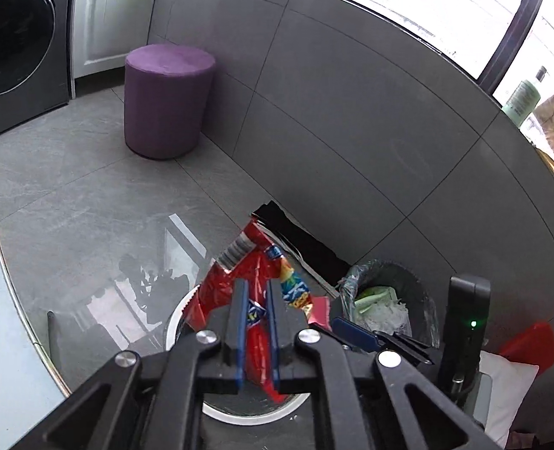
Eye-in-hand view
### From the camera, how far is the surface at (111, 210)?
67.0cm.

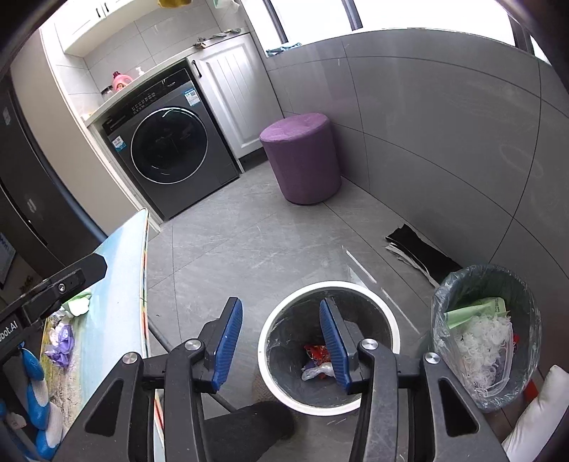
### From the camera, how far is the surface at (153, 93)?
82.7cm.

